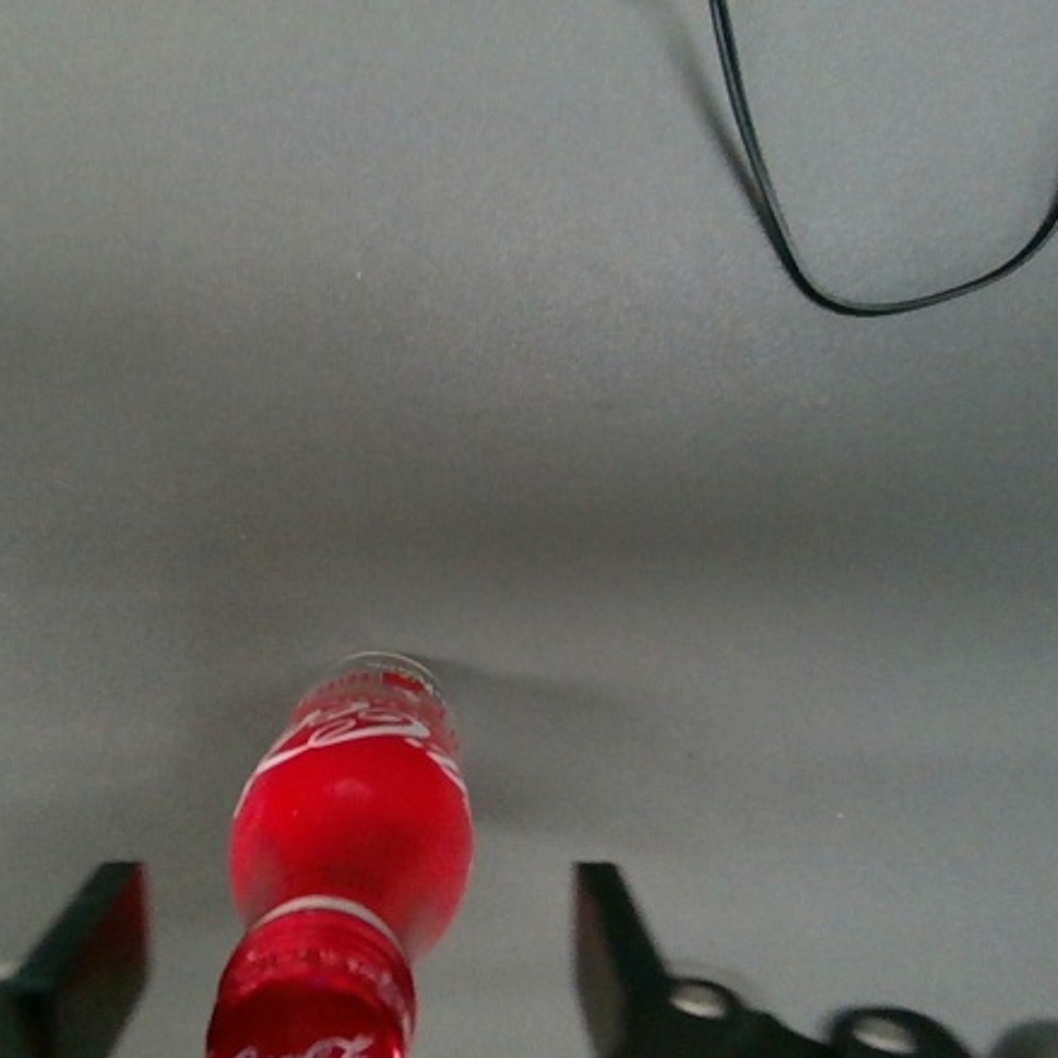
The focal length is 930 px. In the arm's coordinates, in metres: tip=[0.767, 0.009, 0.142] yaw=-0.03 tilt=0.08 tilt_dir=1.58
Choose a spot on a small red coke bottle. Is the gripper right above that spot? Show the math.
Small red coke bottle: pixel (354, 840)
Spot straight below the gripper: (347, 896)
Error right in the image ≈ 0.001 m
Error up in the image ≈ 0.007 m
Image right, in the arm's axes = (cos(yaw), sin(yaw)) = (cos(-0.03), sin(-0.03)) = (1.000, -0.030)
Image up, in the arm's axes = (-sin(yaw), cos(yaw)) = (0.030, 1.000)
Move = error right · image right + error up · image up = 0.001 · (1.000, -0.030) + 0.007 · (0.030, 1.000) = (0.001, 0.007) m
Target = tip + move = (0.767, 0.009) + (0.001, 0.007) = (0.768, 0.016) m
Length of the move = √(0.001² + 0.007²) = 0.007 m
Lined up (within 0.02 m)? 0.007 < 0.02, so yes
